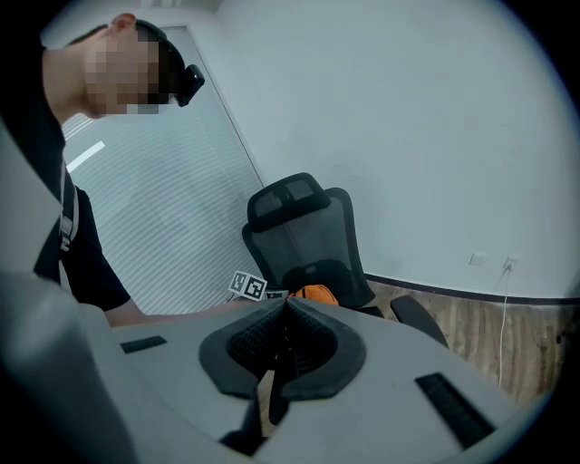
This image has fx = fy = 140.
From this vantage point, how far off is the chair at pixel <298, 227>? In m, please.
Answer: 0.607 m
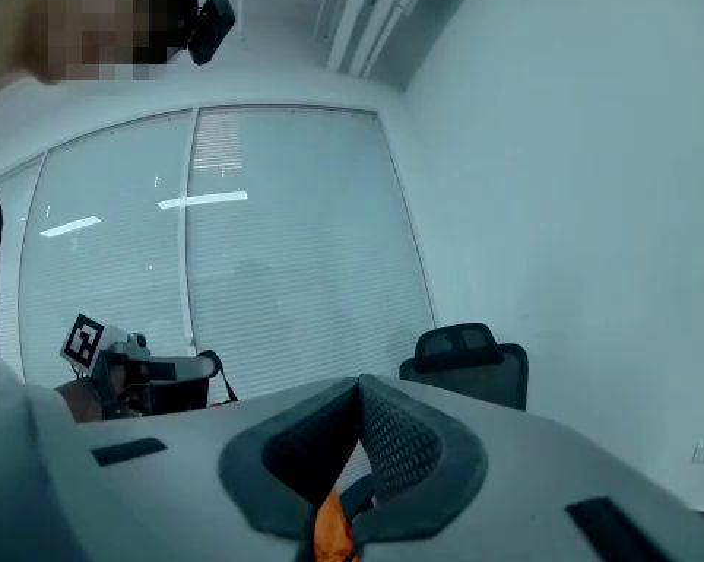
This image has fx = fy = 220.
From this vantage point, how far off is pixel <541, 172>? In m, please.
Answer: 0.633 m
